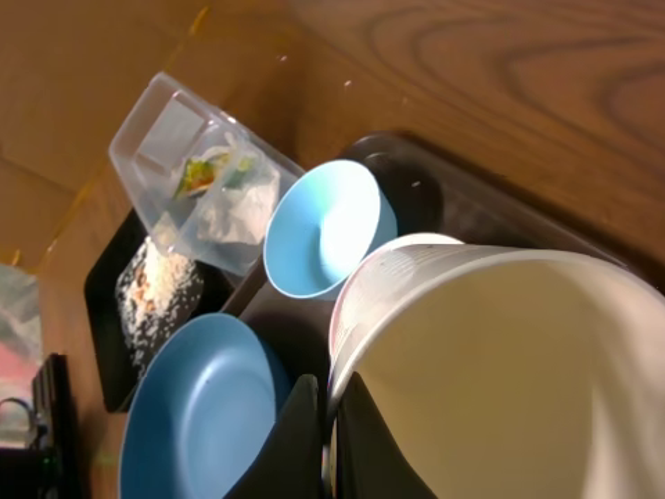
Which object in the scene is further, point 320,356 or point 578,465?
point 320,356

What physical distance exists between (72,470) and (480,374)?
592 mm

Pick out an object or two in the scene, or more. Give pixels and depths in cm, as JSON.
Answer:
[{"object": "cup", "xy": [532, 374], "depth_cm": 13.4}]

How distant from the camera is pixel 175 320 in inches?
20.80

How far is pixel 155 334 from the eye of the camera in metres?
0.54

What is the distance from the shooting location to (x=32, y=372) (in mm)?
1087

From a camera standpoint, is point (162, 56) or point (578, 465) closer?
point (578, 465)

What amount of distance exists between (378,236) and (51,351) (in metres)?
0.68

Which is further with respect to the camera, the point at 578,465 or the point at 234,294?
the point at 234,294

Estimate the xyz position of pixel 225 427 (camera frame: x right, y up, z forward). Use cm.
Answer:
(-9.8, -16.2, 40.7)

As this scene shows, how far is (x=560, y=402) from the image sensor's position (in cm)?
13.0

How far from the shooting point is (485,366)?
0.14 meters

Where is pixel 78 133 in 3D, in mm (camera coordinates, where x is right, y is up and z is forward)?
(-514, 234, 889)

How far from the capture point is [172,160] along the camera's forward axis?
2.154 feet

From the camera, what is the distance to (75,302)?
29.68 inches

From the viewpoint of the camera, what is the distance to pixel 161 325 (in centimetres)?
54.2

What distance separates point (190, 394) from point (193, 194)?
229 mm

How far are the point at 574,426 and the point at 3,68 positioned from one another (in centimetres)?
100.0
